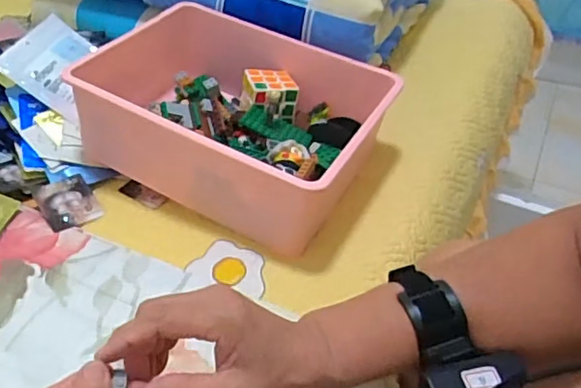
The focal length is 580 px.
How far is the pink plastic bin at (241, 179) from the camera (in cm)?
66.9
